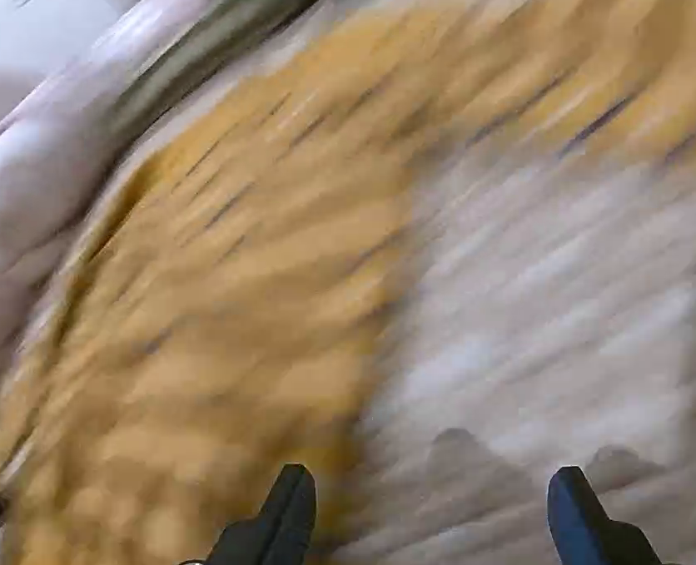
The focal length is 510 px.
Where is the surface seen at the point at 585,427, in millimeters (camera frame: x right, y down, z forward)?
(73, 44, 141)

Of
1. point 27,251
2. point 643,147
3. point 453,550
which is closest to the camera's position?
point 453,550

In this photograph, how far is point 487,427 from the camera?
0.536 feet

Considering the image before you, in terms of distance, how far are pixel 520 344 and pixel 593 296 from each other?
1.23 inches

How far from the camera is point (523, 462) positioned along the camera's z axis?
0.486 feet

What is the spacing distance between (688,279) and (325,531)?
6.35 inches

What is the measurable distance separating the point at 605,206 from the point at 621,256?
0.085 ft

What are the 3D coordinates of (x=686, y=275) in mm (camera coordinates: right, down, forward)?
(111, -5, 143)

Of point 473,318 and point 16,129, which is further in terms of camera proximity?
point 16,129

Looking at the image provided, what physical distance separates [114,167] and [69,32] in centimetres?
147.9

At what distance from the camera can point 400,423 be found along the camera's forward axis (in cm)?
18.7

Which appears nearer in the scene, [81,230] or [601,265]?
[601,265]

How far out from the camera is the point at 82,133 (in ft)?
2.38

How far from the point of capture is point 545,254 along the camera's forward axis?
0.610 ft

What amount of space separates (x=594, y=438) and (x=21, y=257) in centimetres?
75.8

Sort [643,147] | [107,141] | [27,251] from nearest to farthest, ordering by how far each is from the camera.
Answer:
[643,147], [27,251], [107,141]

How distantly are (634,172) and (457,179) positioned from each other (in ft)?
0.28

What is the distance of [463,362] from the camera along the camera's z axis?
0.18m

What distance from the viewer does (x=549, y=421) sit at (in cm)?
15.0

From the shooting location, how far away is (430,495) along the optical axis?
0.537 ft

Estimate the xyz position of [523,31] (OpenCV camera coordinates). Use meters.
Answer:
(0.098, -0.155, 0.269)

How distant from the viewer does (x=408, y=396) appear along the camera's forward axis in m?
0.19

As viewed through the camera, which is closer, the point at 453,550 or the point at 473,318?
the point at 453,550
